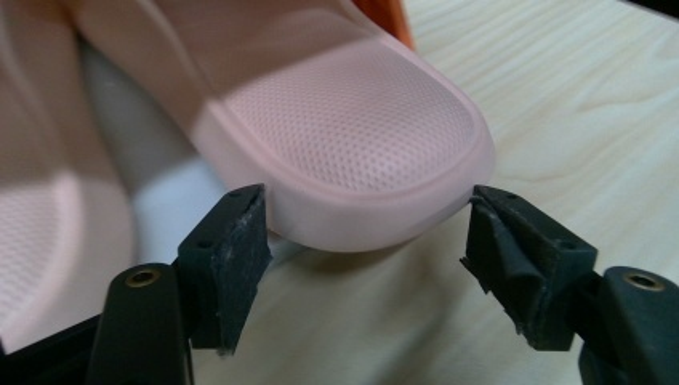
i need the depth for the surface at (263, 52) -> approx. 5.6in
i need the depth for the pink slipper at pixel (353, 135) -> approx. 3.9in
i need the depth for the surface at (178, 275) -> approx. 2.7in
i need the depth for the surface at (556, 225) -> approx. 3.0in
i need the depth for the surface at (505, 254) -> approx. 3.1in
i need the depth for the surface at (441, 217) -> approx. 3.8in
